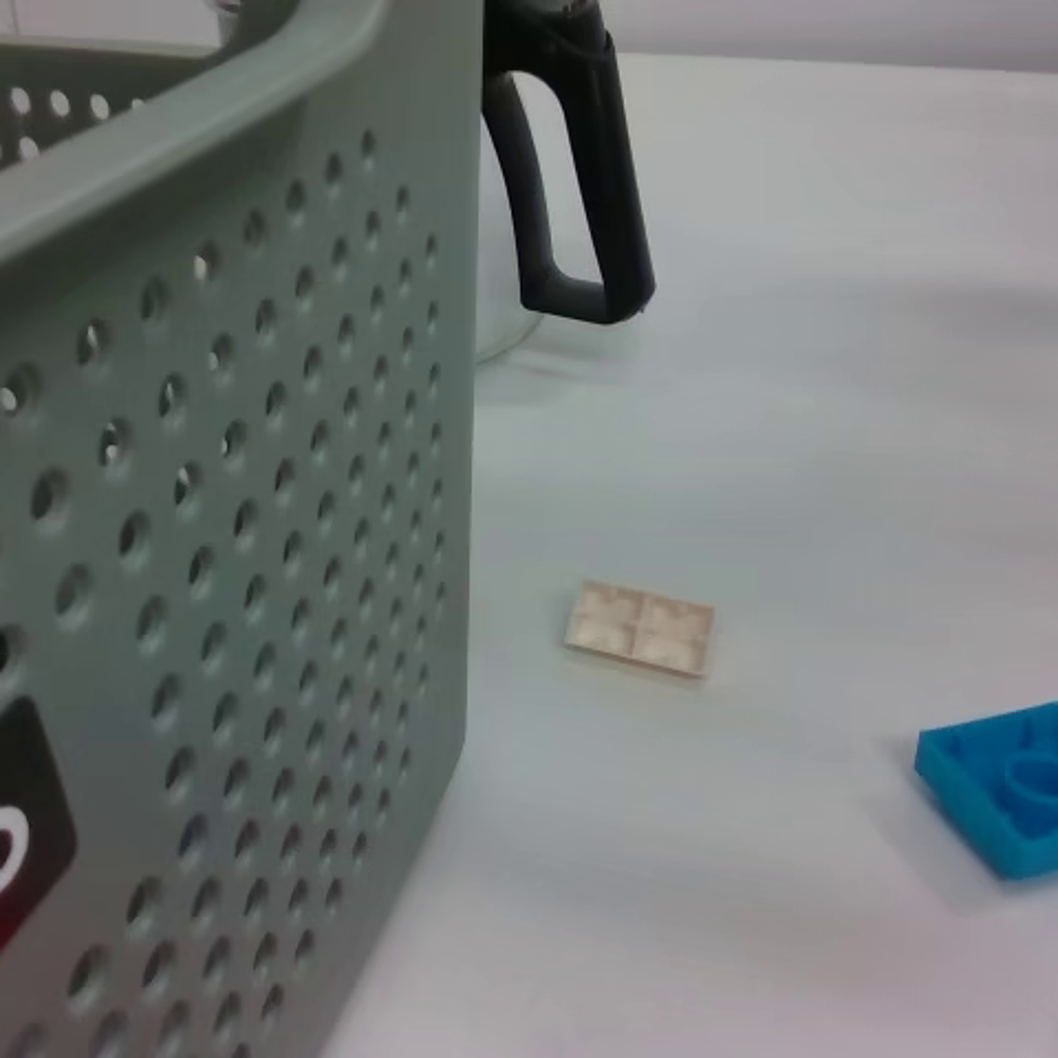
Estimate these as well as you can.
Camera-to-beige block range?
about 303 mm
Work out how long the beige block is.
about 32 mm
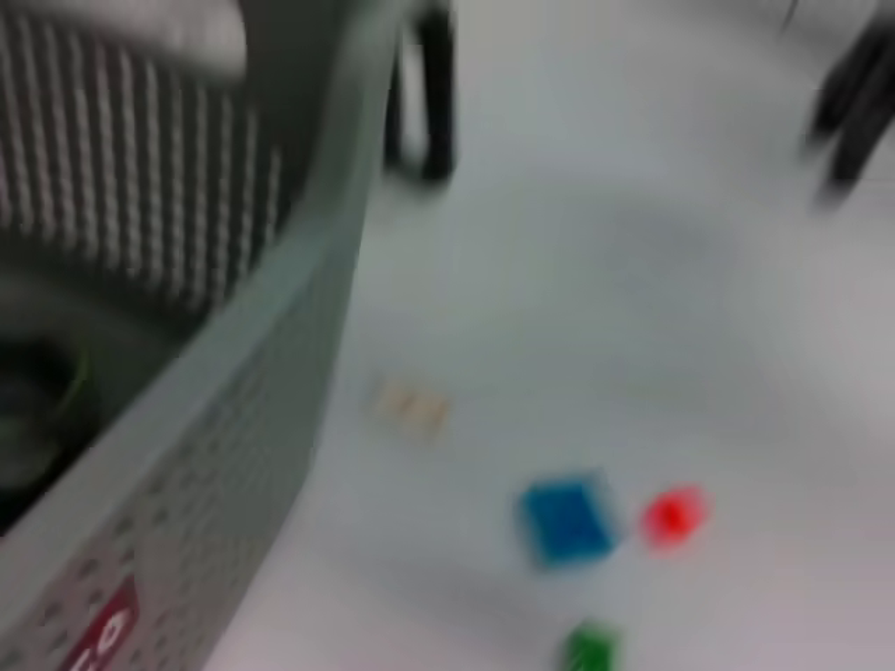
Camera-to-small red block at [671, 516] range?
about 371 mm
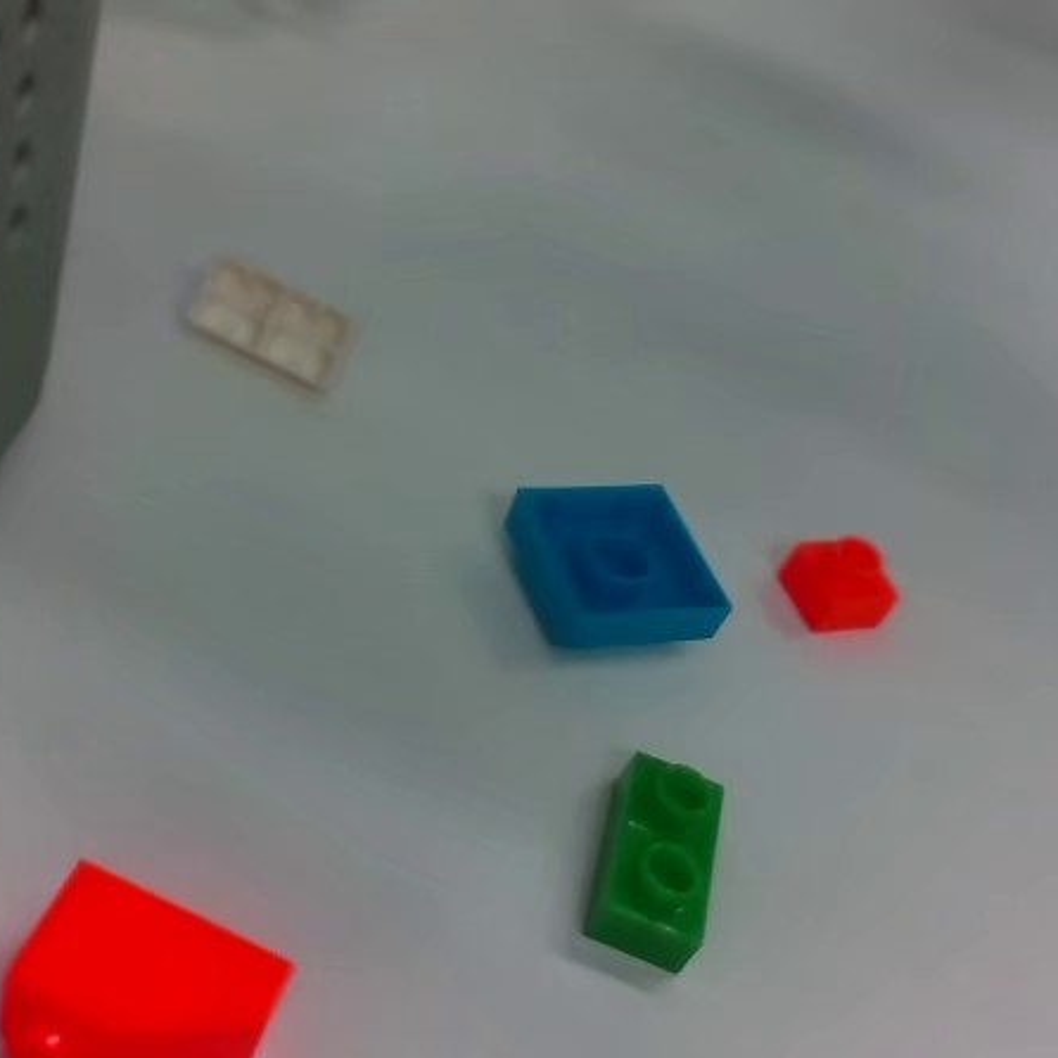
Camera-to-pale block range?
about 291 mm
